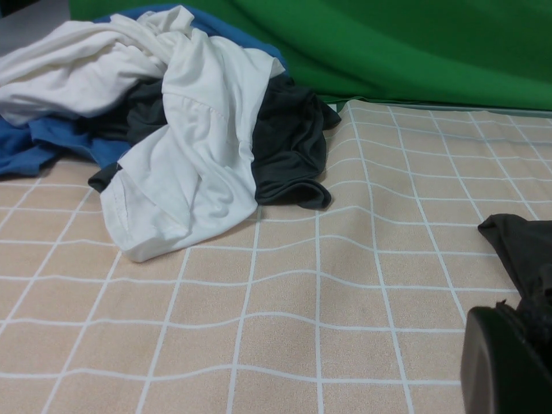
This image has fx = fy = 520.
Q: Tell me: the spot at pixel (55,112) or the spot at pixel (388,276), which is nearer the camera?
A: The spot at pixel (388,276) is in front.
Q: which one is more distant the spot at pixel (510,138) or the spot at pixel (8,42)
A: That's the spot at pixel (8,42).
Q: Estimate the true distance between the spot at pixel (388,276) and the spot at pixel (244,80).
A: They're about 0.227 m apart.
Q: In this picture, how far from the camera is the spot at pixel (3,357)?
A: Its depth is about 0.296 m.
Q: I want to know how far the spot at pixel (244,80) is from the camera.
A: Close to 0.474 m.
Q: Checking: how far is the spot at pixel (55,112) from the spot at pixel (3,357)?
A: About 0.261 m.
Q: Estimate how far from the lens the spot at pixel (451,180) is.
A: Approximately 0.464 m.
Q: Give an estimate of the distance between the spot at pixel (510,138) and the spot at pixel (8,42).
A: I'd say 0.716 m.
